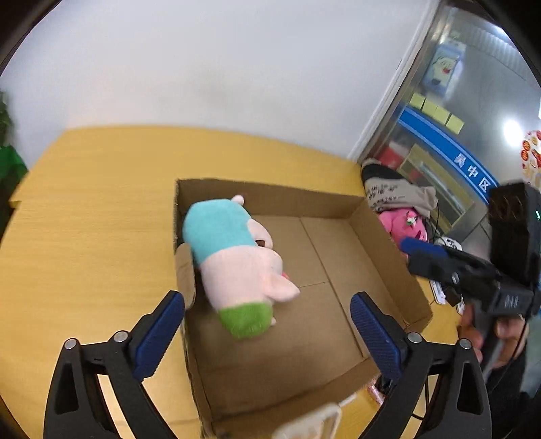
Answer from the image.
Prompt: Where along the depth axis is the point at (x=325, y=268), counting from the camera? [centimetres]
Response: Approximately 38.5 cm.

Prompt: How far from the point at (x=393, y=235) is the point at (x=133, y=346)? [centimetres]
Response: Approximately 63.9 cm.

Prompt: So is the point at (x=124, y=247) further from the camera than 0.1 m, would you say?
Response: Yes.

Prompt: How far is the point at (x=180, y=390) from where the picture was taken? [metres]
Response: Approximately 0.174 m.

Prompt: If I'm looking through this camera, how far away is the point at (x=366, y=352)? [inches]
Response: Approximately 11.1 in.

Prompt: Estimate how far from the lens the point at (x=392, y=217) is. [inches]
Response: Approximately 22.8 in.

